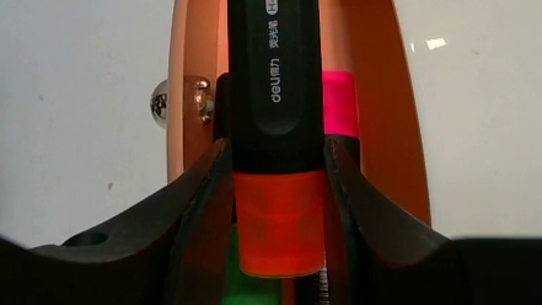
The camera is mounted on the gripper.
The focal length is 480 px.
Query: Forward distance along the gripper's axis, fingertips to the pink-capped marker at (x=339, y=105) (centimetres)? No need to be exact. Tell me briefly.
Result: Estimated 5 cm.
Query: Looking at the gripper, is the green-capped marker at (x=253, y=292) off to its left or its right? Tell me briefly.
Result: Left, judging by the image.
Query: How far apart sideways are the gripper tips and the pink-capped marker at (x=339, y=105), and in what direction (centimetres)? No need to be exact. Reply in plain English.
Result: 2 cm to the right to line up with the pink-capped marker at (x=339, y=105).
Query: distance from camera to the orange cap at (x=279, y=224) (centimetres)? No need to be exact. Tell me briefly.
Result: 13 cm, roughly.
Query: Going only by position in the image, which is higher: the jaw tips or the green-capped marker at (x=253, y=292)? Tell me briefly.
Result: The jaw tips are higher in the image.
